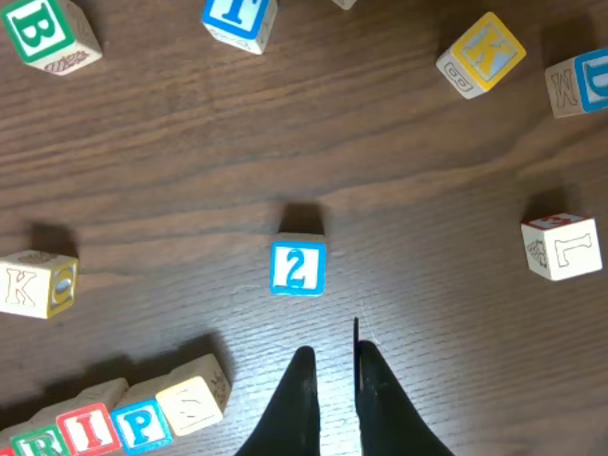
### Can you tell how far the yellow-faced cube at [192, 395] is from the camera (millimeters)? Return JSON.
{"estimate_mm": 252}

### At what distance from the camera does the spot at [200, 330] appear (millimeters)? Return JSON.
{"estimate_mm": 278}

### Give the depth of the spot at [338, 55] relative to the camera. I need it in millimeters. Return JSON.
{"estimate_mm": 251}

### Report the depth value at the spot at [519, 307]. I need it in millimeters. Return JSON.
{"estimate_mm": 269}

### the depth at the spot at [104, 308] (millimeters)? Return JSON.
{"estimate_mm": 278}

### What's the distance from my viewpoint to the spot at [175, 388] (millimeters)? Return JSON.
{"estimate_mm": 252}

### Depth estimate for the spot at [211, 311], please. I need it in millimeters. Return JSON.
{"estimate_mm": 276}

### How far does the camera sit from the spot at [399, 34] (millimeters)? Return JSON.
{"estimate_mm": 248}

